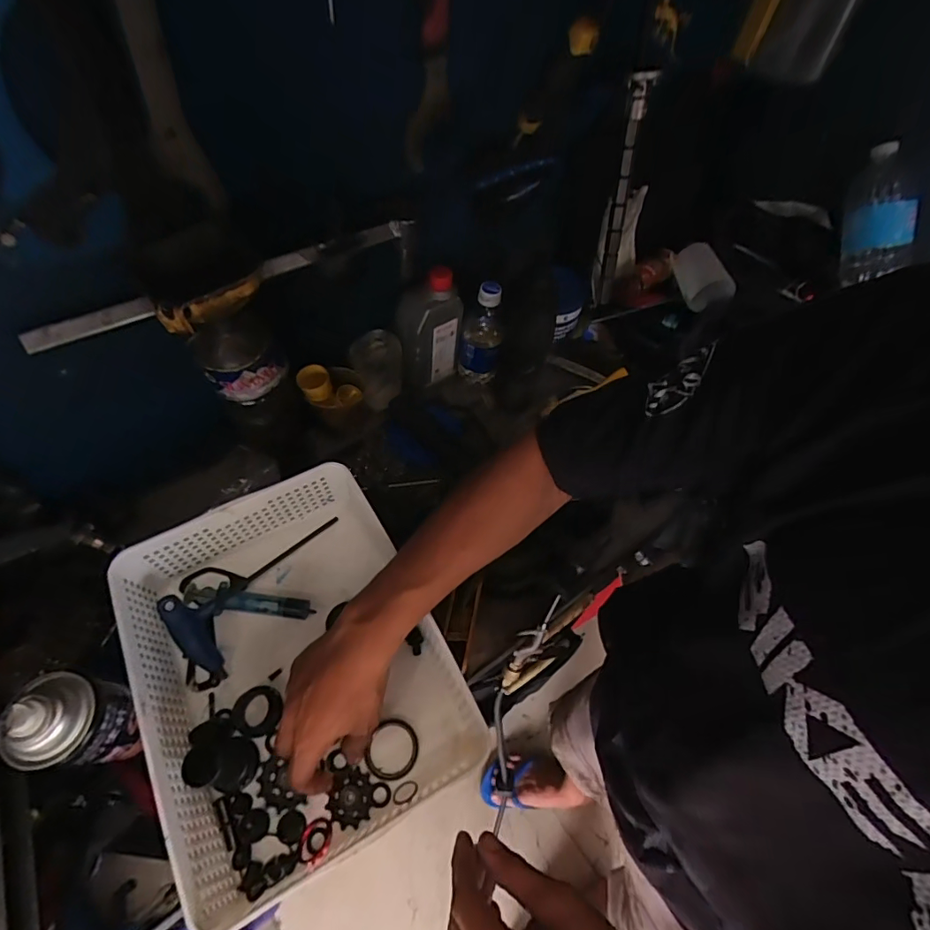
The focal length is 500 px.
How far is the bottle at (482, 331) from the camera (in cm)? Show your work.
Edges: (494, 281), (472, 380)
True size ≈ 14.6 cm
Size in the image = √((494 − 472)² + (380 − 281)²) = 101 px
Distance = focal length × true size / size in the image = 500 × 14.6 / 101 = 72.3 cm
